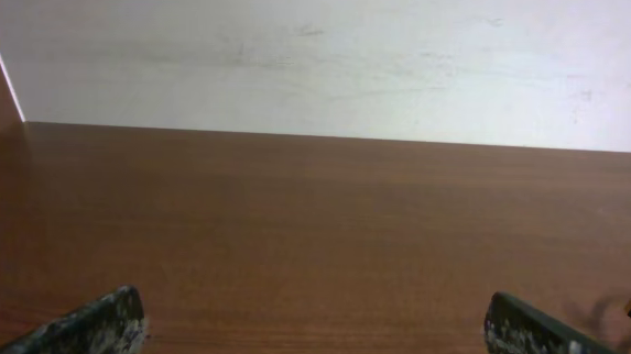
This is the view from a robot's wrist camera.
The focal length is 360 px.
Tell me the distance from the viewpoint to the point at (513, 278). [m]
0.337 m, roughly.

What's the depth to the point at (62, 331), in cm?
Estimated at 6.7 cm.

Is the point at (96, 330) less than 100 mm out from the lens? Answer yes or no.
Yes

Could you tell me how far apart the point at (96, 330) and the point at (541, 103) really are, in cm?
Around 67.4 cm.

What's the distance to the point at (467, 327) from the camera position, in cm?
About 28.9 cm from the camera.

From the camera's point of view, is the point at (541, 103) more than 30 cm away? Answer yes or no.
Yes

